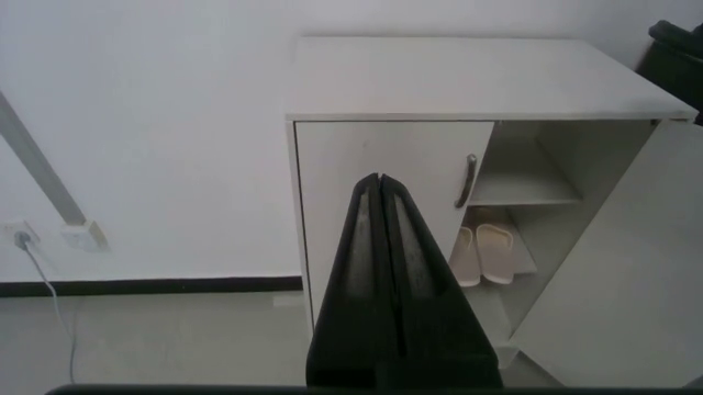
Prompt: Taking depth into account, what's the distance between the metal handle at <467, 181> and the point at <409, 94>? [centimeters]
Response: 13.8 centimeters.

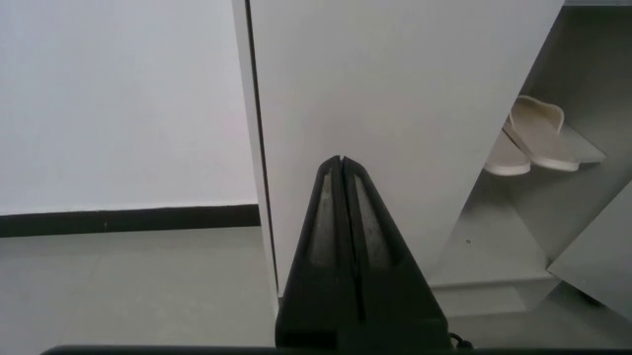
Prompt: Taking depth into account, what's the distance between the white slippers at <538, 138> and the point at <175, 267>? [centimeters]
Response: 70.0 centimeters.

